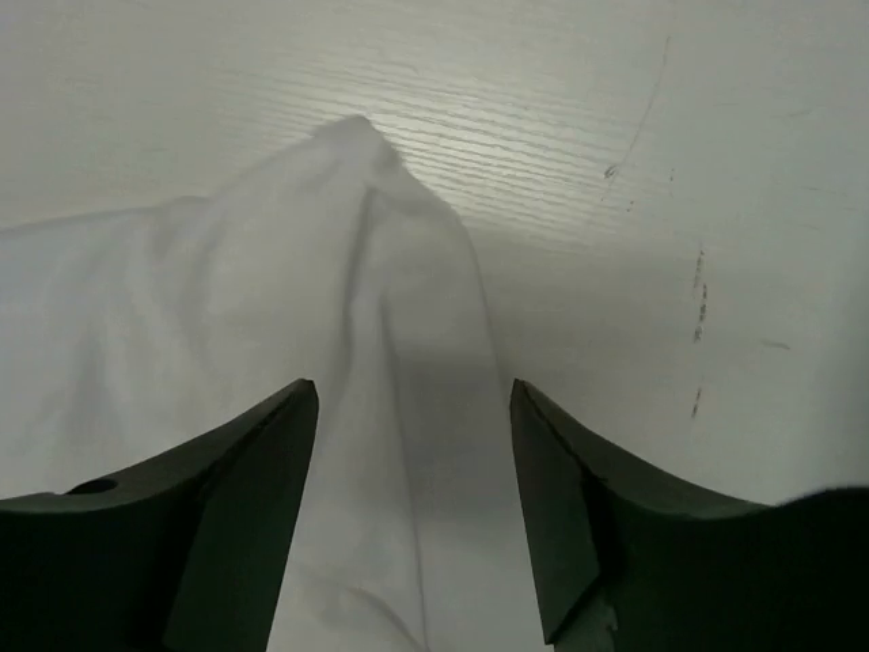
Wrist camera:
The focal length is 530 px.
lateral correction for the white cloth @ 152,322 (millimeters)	121 left
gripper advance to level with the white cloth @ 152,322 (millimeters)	71
